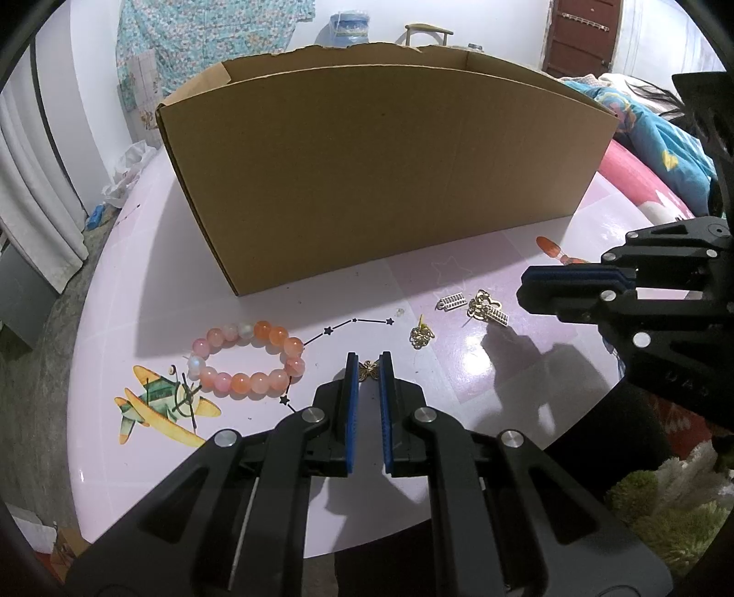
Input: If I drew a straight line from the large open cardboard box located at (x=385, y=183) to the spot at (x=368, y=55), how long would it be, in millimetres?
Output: About 229 millimetres.
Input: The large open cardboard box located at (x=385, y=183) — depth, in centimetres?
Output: That's 12.3 centimetres.
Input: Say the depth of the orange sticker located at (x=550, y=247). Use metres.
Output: The camera is 0.184 metres from the orange sticker located at (x=550, y=247).
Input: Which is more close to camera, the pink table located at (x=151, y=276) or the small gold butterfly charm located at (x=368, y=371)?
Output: The small gold butterfly charm is nearer.
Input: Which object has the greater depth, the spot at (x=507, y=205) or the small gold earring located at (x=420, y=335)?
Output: The spot at (x=507, y=205) is deeper.
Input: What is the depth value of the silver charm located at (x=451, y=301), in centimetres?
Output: Somewhere near 15.3 centimetres.
